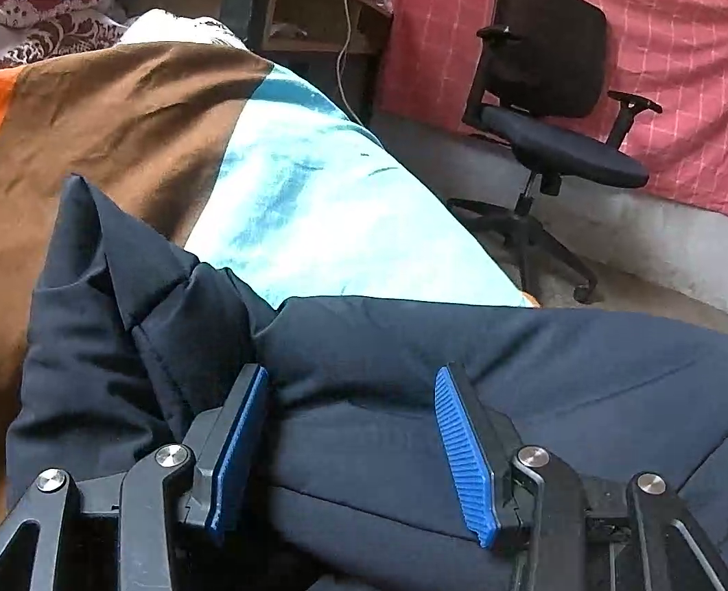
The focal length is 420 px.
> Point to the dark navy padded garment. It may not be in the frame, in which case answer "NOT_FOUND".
x=517, y=390
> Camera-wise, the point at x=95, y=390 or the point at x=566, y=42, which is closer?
point at x=95, y=390
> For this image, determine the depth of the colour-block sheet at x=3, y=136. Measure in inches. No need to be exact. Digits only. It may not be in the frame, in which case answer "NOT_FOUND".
7
